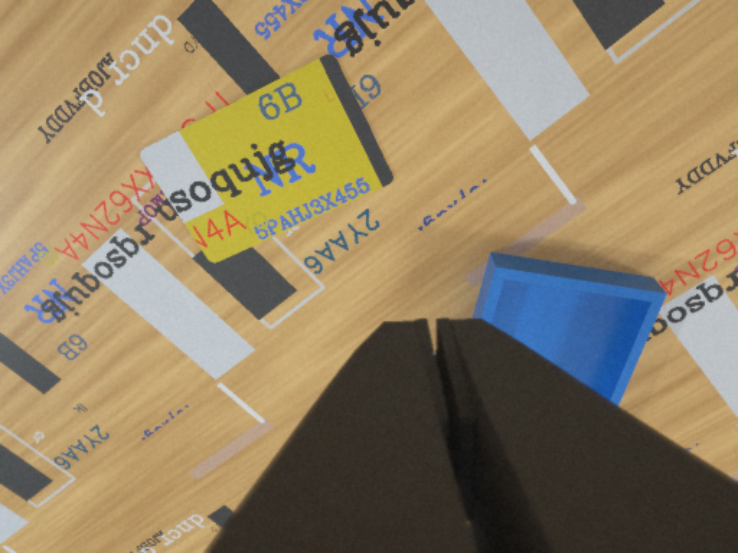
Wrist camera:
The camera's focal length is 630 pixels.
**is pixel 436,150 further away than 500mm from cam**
nope

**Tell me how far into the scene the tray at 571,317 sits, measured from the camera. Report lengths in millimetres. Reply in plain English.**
The tray at 571,317 appears at a camera distance of 271mm.

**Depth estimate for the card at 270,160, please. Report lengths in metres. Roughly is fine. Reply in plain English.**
The estimated depth of the card at 270,160 from the camera is 0.24m.

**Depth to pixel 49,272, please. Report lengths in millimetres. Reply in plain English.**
Along the camera's viewing axis, pixel 49,272 is 270mm out.

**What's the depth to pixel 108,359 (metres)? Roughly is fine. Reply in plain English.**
From the lens, pixel 108,359 is about 0.29m away.

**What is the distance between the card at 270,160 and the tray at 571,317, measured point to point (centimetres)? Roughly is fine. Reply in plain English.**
The segment joining the card at 270,160 and the tray at 571,317 has a length of 14cm.

